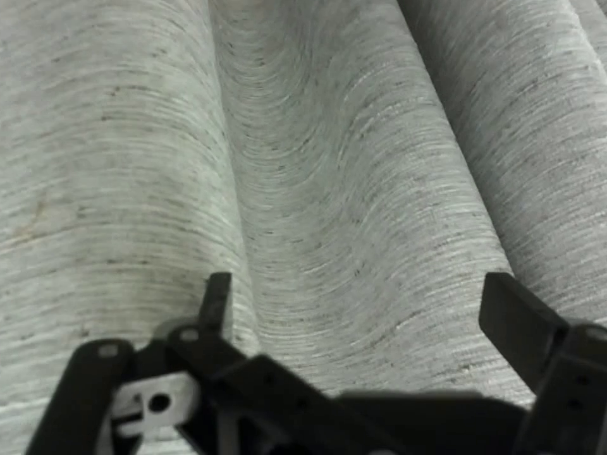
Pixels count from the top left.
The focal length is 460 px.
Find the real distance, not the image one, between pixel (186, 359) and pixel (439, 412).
0.055 m
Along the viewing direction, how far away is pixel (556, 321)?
0.131 m
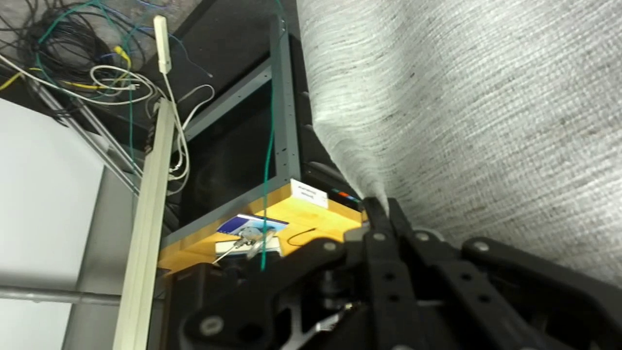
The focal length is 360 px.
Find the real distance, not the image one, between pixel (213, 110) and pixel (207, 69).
0.207 m
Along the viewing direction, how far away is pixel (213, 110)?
1.556 m
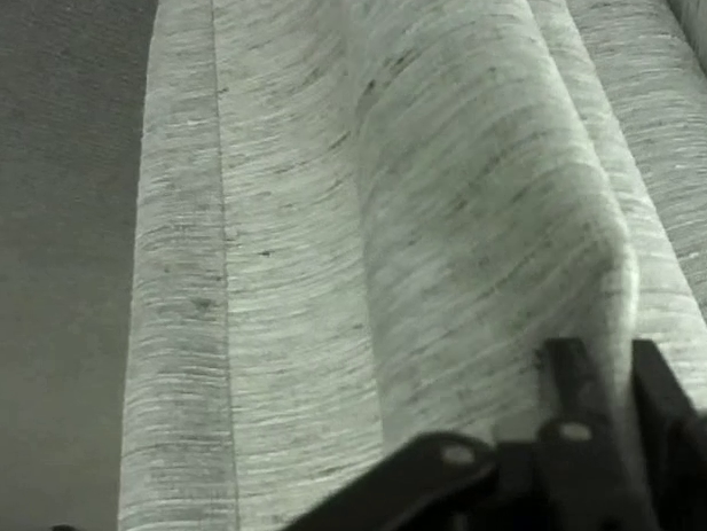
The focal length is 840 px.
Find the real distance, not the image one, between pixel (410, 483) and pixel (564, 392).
0.041 m
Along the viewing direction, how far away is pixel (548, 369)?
0.153 m
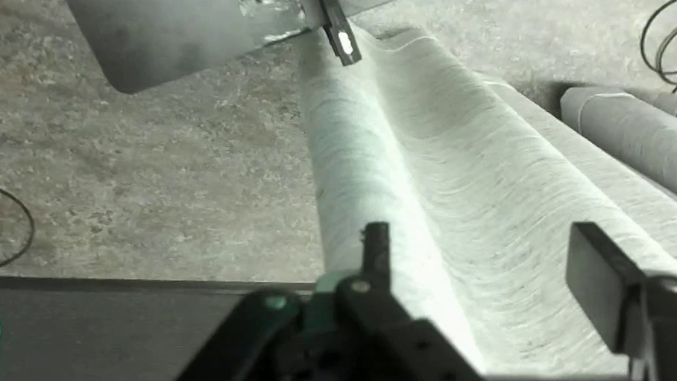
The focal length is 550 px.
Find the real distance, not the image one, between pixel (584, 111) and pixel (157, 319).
1.222 m
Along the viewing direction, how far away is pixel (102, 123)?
1.341 m
